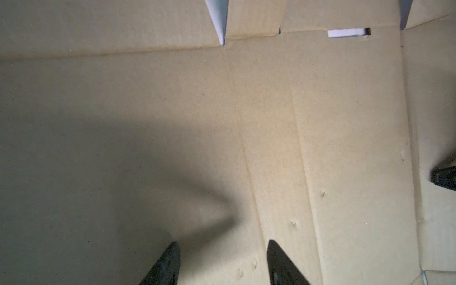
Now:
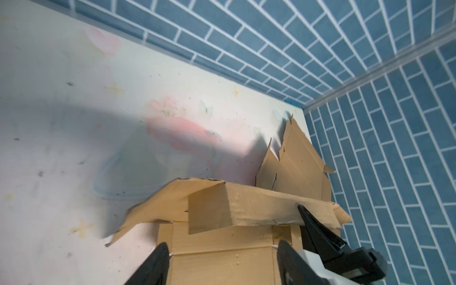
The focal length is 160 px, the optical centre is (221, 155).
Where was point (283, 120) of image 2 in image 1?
out of view
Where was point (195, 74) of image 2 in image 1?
out of view
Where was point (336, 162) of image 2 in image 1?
out of view
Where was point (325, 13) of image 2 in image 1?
out of view
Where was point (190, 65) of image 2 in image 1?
out of view
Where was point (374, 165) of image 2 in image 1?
out of view
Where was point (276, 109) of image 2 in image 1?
out of view
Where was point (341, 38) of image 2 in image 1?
out of view
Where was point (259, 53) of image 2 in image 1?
out of view
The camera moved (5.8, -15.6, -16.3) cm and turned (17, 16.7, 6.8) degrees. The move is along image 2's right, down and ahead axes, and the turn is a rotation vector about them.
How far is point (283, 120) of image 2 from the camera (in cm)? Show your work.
Match in image 1: out of view, so can't triangulate
Depth: about 64.8 cm
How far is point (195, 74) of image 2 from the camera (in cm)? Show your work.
Match in image 1: out of view, so can't triangulate
Depth: about 42.2 cm
